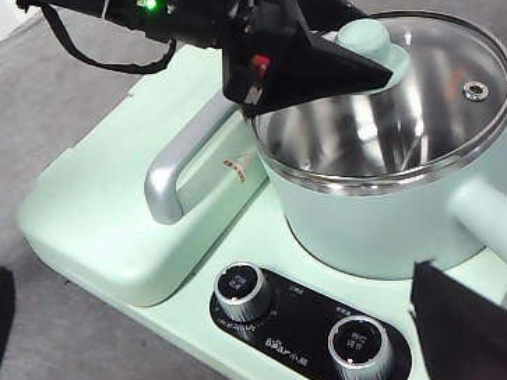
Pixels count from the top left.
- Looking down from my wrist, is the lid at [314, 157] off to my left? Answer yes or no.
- no
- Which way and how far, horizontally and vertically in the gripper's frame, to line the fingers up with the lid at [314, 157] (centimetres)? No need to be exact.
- It's 6 cm right and 8 cm down in the gripper's frame.
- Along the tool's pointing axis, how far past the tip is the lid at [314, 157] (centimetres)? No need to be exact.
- Estimated 25 cm.
